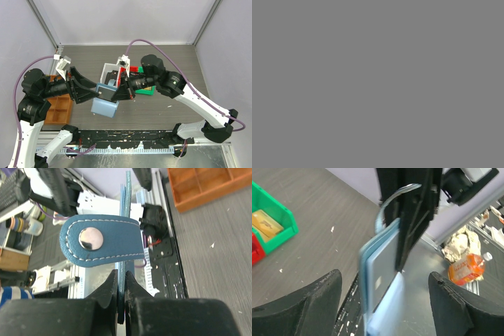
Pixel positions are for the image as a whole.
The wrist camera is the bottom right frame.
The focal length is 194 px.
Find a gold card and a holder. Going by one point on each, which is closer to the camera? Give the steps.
Gold card: pixel (264, 223), depth ≈ 54.7 cm
Holder: pixel (380, 274), depth ≈ 16.6 cm
Depths: 16.6 < 54.7
Closer to the camera: holder
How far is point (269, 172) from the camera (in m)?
0.673
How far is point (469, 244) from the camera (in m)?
0.975
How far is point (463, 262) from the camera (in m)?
0.836
